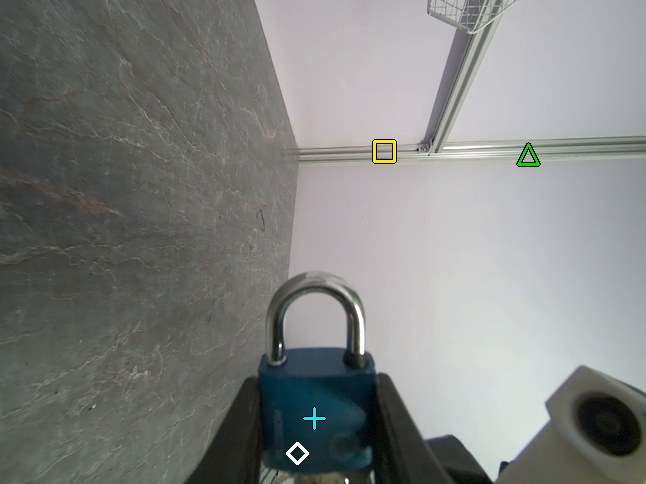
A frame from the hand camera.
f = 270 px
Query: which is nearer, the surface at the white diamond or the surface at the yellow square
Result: the surface at the white diamond
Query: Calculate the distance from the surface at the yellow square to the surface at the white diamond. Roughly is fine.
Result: roughly 803 millimeters
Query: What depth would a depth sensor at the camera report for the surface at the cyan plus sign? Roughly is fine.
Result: roughly 81 millimeters
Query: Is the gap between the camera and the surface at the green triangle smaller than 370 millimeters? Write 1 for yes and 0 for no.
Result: 0
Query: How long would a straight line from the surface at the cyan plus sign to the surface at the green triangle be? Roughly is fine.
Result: roughly 922 millimeters
